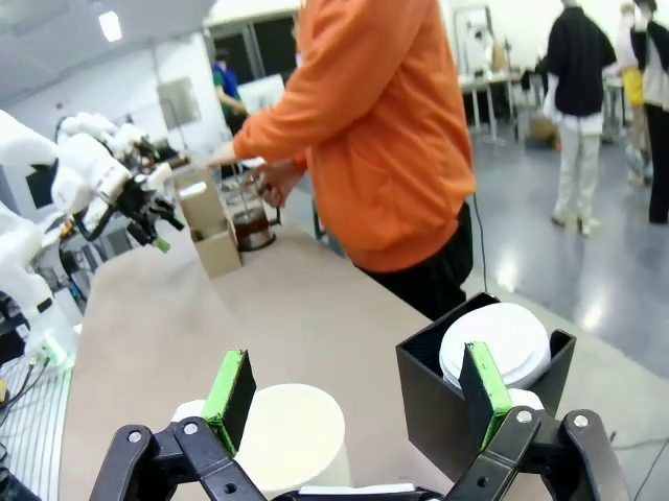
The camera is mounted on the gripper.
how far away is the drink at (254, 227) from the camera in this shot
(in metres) 0.885 m
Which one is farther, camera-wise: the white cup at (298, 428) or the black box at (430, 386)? the black box
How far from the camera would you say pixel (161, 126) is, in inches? 227.4 in
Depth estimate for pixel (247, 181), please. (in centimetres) 86.8 cm
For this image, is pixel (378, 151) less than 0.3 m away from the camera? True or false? false
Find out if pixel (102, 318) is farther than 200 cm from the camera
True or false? false
